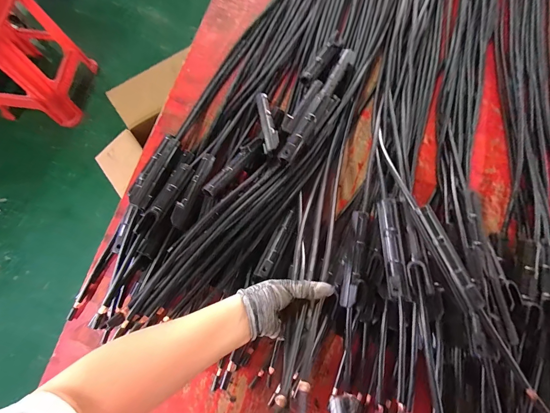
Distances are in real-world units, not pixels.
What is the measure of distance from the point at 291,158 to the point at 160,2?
1.46m

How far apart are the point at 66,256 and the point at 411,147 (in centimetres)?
143.0

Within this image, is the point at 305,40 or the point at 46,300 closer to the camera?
the point at 305,40

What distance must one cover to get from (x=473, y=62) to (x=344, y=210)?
463mm

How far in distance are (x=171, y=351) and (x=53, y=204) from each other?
47.50 inches

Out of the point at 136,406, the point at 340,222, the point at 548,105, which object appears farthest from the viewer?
the point at 548,105

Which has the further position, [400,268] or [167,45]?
[167,45]

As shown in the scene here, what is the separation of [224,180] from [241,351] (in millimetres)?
303

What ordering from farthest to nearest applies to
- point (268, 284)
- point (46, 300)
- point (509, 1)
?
point (46, 300) > point (509, 1) > point (268, 284)

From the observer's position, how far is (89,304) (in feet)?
1.77

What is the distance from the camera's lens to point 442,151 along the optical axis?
623 mm

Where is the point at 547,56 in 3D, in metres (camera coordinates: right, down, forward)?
(0.619, -0.342, 0.707)

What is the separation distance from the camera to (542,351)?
0.48 metres

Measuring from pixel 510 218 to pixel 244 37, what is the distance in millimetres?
671

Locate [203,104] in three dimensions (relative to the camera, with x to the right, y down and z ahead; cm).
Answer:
(-15.4, -21.9, 62.9)

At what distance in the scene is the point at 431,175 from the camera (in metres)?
0.62

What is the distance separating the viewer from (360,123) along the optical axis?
653mm

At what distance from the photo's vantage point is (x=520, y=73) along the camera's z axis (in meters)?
0.69

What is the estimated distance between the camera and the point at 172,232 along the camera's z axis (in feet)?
1.67

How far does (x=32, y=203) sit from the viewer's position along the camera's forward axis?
120.0 centimetres

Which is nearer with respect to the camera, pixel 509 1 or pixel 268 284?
pixel 268 284

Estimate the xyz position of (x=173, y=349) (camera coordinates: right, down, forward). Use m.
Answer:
(-0.109, 0.153, 0.309)

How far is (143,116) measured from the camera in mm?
1015
